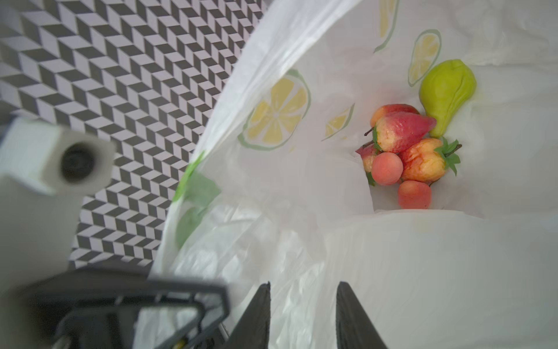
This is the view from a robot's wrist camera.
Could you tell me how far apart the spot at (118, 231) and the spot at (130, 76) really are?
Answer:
336 mm
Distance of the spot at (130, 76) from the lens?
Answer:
431 mm
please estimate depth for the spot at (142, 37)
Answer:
429 mm
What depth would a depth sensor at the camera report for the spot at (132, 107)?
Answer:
443 mm
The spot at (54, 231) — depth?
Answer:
104 mm
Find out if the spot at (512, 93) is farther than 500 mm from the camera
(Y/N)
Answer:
N
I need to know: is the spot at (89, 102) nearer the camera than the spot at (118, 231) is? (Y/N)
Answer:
Y
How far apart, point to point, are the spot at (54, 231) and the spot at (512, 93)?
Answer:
442 mm
